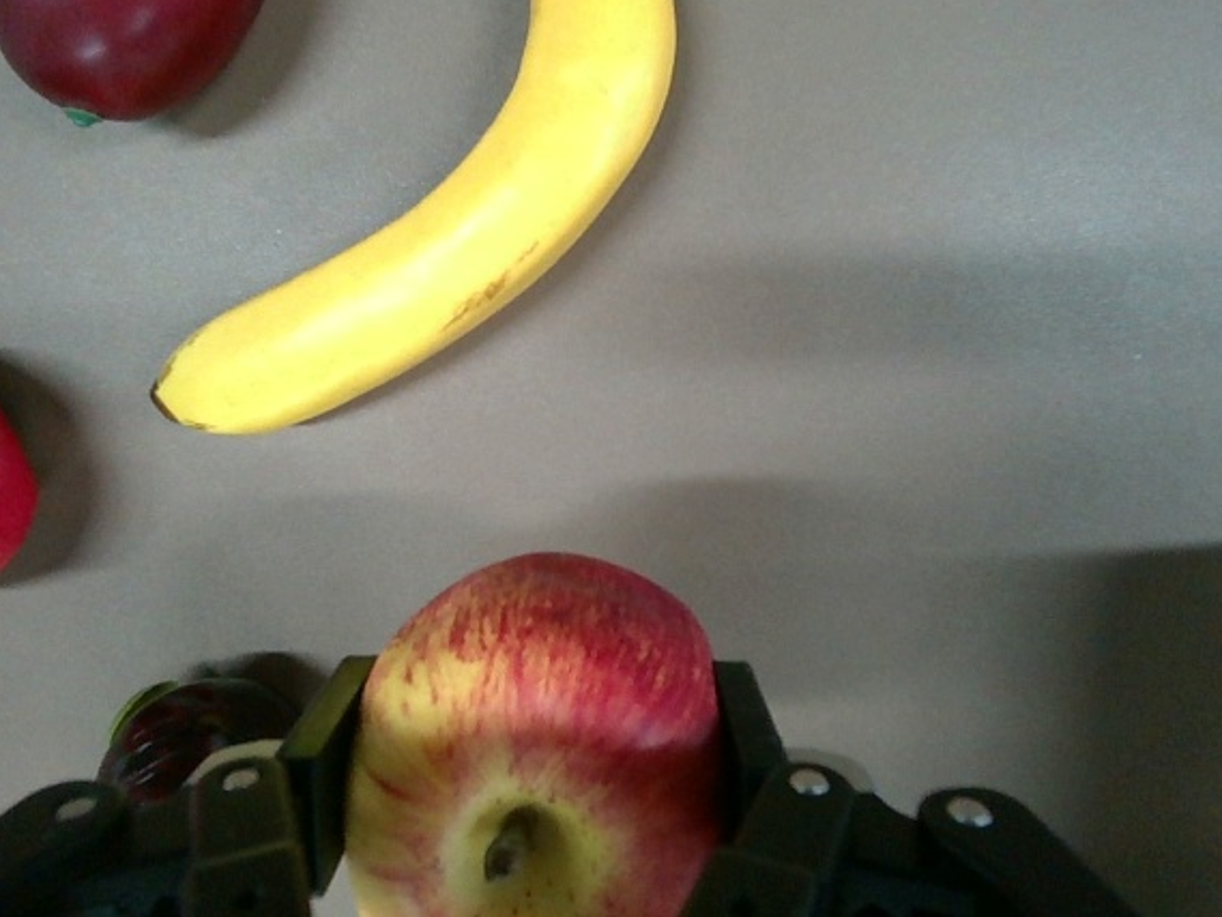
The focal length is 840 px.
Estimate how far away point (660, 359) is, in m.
0.25
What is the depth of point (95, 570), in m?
0.26
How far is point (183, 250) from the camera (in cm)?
24.8
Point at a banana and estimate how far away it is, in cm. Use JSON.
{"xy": [391, 299], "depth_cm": 20.9}
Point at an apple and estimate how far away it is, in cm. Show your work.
Position in the image: (540, 754)
Endpoints: (359, 735), (720, 735)
Size in the image = 720 - 359 = 361 px
Actual size: about 5.7 cm
Depth = focal length * actual size / size in the image = 840 * 5.7 / 361 = 13.3 cm
